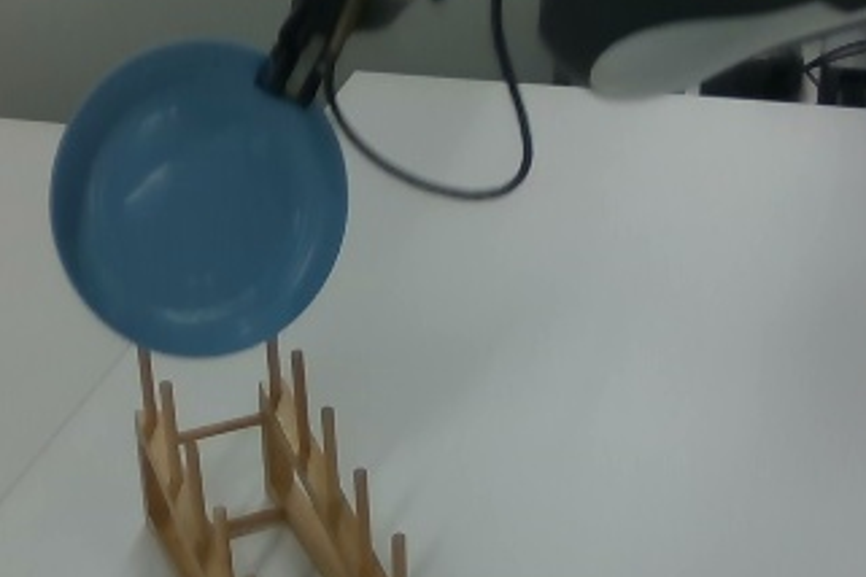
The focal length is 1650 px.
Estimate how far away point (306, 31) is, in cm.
93.6
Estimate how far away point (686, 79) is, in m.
0.798
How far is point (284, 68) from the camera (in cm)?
94.9
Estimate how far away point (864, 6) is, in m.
0.774
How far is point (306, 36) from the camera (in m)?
0.937
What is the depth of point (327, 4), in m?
0.910
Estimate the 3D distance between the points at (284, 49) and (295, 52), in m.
0.014
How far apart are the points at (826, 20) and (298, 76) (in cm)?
29.9
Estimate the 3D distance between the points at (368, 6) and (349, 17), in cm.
1.6
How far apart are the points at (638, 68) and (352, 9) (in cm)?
18.9
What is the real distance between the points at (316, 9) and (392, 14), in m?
0.042
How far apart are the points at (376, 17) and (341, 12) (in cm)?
2.0
